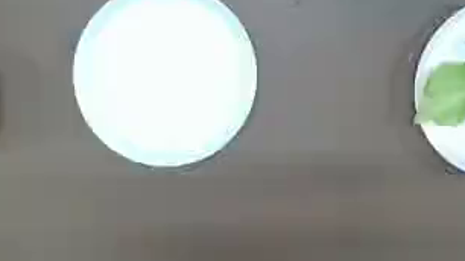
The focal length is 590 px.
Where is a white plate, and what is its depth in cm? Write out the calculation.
Location: (164, 72)
Edge pixels: (100, 10), (230, 140)
Apparent span = √((230 - 100)² + (140 - 10)²) = 184 px
True span ≈ 18.4 cm
Depth = focal length × true span / apparent span = 590 × 18.4 / 184 = 59.0 cm
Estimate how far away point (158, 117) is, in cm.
59.5
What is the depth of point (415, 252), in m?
0.624
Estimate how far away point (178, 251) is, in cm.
63.3
